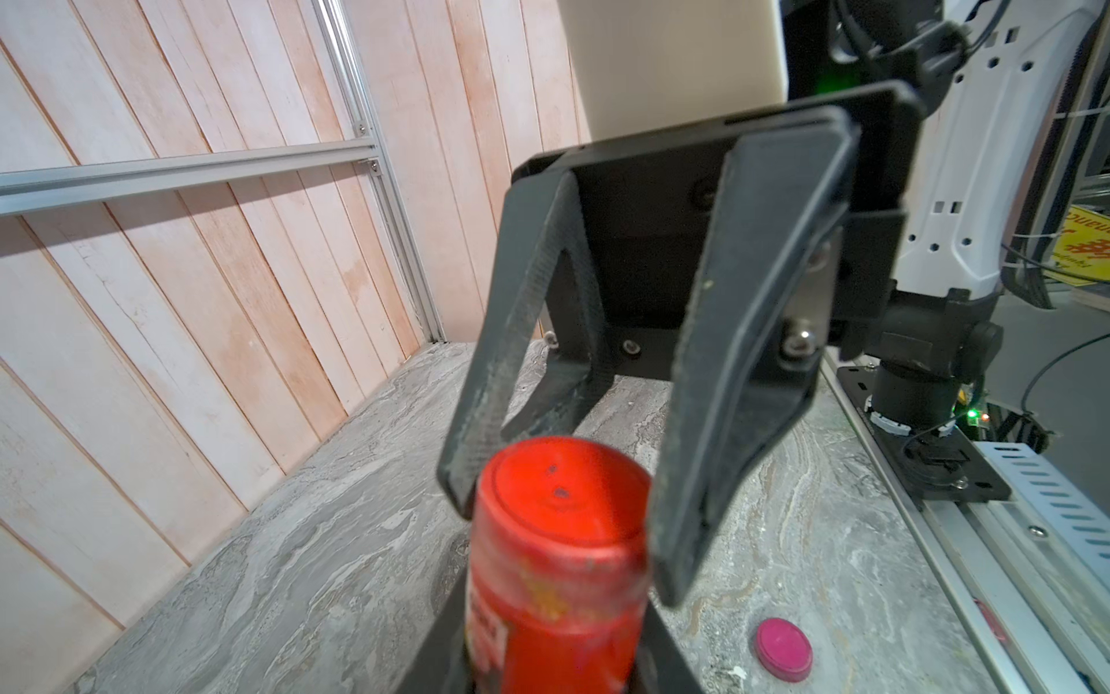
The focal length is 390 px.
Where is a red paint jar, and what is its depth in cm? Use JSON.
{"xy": [557, 509], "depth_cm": 6.0}
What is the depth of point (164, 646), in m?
0.364
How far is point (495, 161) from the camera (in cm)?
67.1
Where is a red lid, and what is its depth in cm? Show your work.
Pixel: (784, 649)
Edge pixels: (765, 668), (802, 631)
Size in the image = √((802 - 765)² + (668 - 631)²) = 52 px
Physical size ≈ 3.5 cm
Distance = focal length × physical size / size in the image = 390 × 3.5 / 52 = 26.2 cm
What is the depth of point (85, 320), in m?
0.378
